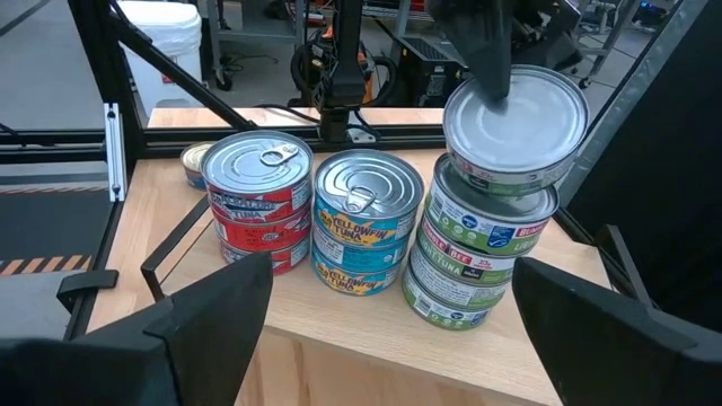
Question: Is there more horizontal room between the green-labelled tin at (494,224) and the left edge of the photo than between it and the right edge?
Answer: Yes

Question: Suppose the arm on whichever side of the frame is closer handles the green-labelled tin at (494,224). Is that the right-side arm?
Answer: Yes

